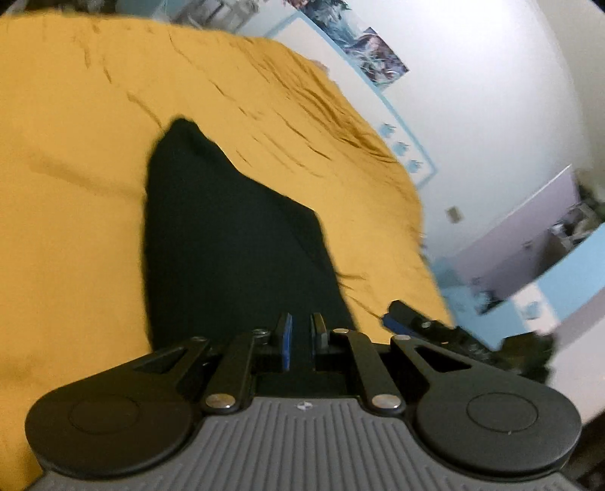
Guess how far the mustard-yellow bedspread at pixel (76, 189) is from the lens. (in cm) ~15.8 cm
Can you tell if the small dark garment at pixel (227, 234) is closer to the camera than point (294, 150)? yes
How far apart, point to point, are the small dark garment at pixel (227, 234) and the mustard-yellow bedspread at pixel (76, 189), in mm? ~150 mm
